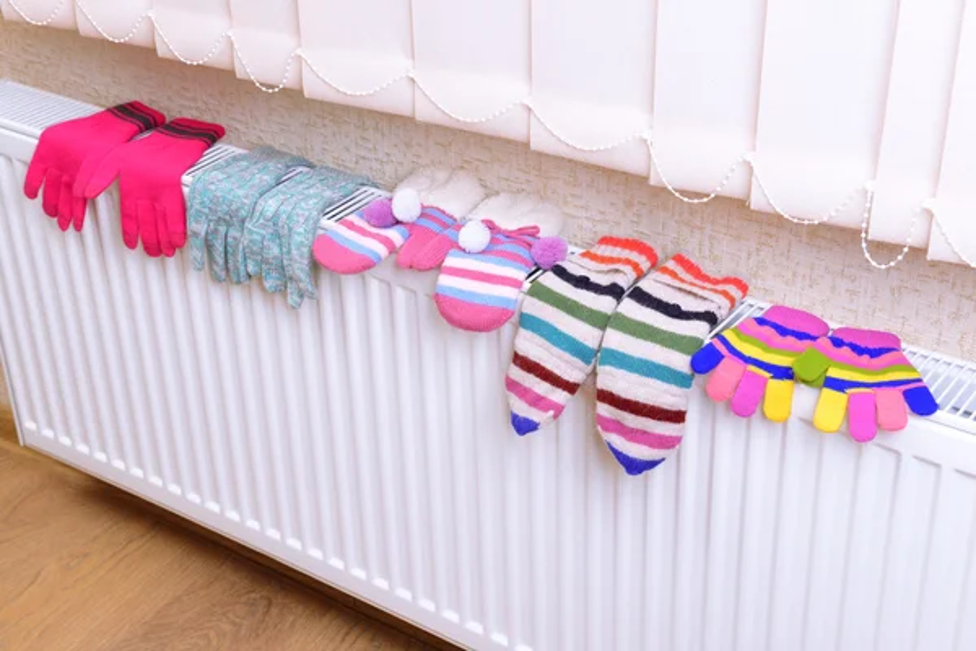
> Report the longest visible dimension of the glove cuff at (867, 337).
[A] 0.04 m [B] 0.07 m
[B] 0.07 m
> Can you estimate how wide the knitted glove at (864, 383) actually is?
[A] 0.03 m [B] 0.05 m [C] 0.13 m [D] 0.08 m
[C] 0.13 m
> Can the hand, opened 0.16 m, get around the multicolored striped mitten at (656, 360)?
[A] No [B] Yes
[B] Yes
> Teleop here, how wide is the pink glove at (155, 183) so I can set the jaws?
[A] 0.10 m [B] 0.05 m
[A] 0.10 m
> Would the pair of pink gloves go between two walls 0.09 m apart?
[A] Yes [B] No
[B] No
